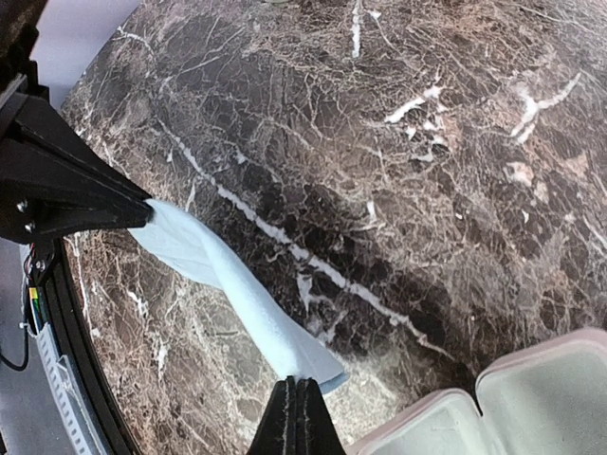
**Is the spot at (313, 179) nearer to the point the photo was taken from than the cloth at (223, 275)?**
No

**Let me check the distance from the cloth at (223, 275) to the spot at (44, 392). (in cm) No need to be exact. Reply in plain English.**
Between the cloth at (223, 275) and the spot at (44, 392), the distance is 37cm.

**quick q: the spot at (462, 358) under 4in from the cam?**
No

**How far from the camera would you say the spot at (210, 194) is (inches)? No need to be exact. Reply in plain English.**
Relative to the camera, the spot at (210, 194) sits at a depth of 8in.

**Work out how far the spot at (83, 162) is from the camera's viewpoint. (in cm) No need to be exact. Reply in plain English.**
Measured from the camera, the spot at (83, 162) is 12cm away.

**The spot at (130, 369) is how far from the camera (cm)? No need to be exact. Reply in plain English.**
The spot at (130, 369) has a depth from the camera of 22cm.

